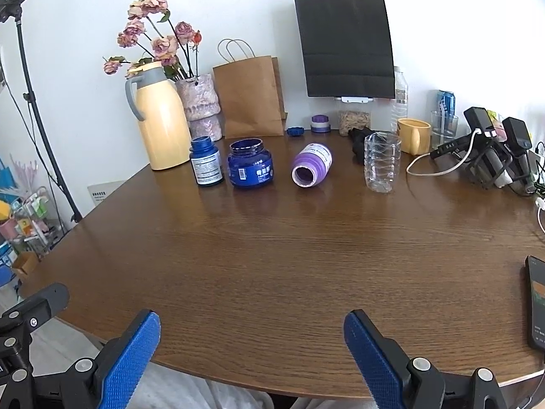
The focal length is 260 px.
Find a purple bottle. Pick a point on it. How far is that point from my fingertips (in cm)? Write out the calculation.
Where the fingertips would meet: at (254, 310), depth ~ 12.9 cm
Purple bottle: at (312, 164), depth ~ 41.3 cm
Forward = object depth - fingertip depth = 41.3 - 12.9 = 28.4 cm
Right of the fingertips ~ 10.0 cm
Down from the fingertips ~ -16.3 cm
Total distance = sqrt(forward**2 + right**2 + down**2) = sqrt(28.4**2 + 10.0**2 + (-16.3)**2) = 34.2 cm
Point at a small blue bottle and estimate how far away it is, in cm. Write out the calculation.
Location: (205, 155)
Opposite edges: (191, 164), (220, 157)
Size in pixels = sqrt((220 - 191)**2 + (164 - 157)**2) = 30 px
True size ~ 5.9 cm
Depth = focal length * true size / size in pixels = 260 * 5.9 / 30 = 51.1 cm
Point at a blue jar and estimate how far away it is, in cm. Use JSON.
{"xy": [249, 161], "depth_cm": 44.4}
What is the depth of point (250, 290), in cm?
28.3
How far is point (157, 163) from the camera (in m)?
0.67
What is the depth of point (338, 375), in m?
0.19
